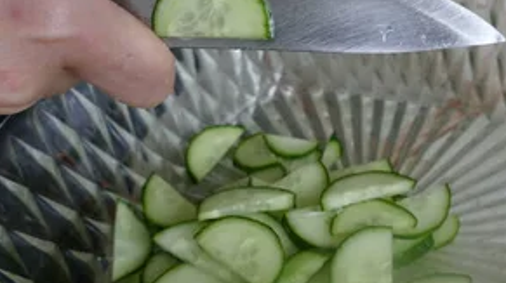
Check whether the distance from the camera to pixel [266, 150] exceeds 1200mm. (yes/no)
Answer:
no
Give me the range from the camera to pixel [357, 72].
Answer:
It's about 608mm away.
How far do you reckon pixel [357, 72] is from the kitchen knife at [319, 9]?
Answer:
roughly 112mm
What's the range from the camera to the cucumber slice at [213, 7]?
Answer:
The cucumber slice at [213, 7] sits about 492mm away.
How far does the kitchen knife lie from the point of view of this shot?
Answer:
500mm.
